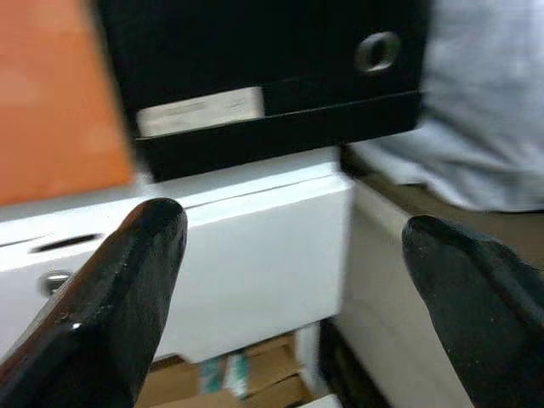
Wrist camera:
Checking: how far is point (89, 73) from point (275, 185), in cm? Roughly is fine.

about 14 cm

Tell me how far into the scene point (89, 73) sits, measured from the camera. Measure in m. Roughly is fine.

about 0.18 m

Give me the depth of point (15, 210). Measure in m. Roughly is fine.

about 0.21 m

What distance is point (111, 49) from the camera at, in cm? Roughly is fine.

about 18 cm

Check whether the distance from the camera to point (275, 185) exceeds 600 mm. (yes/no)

no

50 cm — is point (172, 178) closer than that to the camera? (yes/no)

yes

